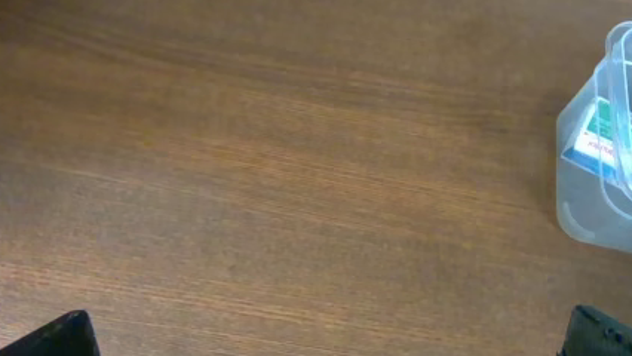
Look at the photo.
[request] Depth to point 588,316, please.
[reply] Around 0.087 m.
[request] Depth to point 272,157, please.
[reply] Around 0.363 m.
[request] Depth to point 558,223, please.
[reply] Around 0.352 m.
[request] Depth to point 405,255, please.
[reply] Around 0.338 m.
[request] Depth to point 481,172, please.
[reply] Around 0.366 m.
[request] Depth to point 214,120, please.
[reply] Around 0.373 m.
